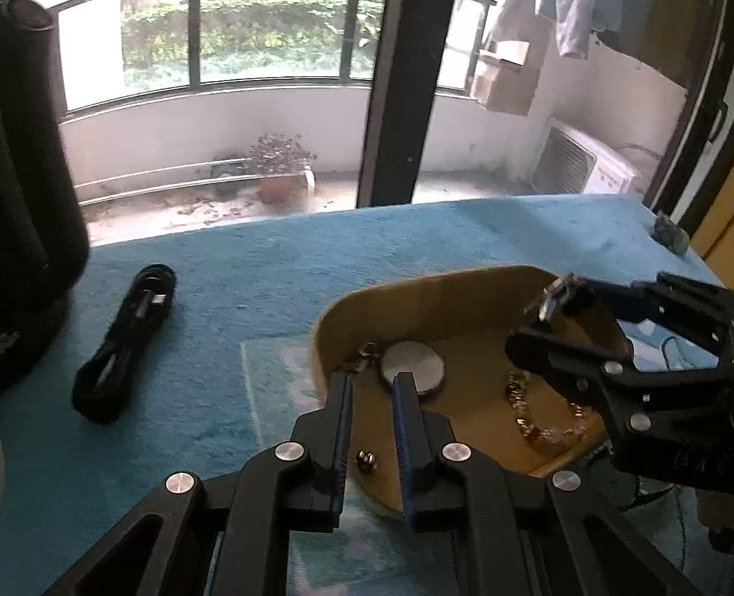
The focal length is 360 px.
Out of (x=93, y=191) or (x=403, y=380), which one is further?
(x=93, y=191)

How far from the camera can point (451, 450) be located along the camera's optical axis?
3.04 inches

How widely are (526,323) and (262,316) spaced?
0.519ft

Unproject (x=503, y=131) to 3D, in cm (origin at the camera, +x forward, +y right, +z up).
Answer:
(184.3, 80.3, 97.8)

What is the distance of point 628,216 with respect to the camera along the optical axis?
0.392 meters

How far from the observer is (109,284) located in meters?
0.221

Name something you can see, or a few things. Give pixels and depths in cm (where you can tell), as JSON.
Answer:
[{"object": "round silver disc", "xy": [414, 368]}, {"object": "watch", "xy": [561, 296], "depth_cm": 14.0}, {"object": "blue cloth", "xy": [236, 281], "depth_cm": 24.3}, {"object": "wooden tray", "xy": [437, 295], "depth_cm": 19.4}, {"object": "tiny gold stud", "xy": [364, 462]}, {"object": "coiled black cable", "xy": [125, 342]}]

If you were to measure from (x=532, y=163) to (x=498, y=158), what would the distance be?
0.259 m

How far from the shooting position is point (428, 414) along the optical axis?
9.5 centimetres

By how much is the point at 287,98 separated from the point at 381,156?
1.308 metres

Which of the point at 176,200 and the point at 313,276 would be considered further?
the point at 176,200

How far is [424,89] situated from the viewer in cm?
35.6

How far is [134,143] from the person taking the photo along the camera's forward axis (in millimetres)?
1303

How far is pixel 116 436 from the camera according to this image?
149mm

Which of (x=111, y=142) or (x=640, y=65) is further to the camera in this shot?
(x=111, y=142)

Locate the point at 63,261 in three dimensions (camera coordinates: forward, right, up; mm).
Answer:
(139, -160, 18)

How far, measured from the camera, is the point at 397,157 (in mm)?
415

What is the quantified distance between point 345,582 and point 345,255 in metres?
0.222
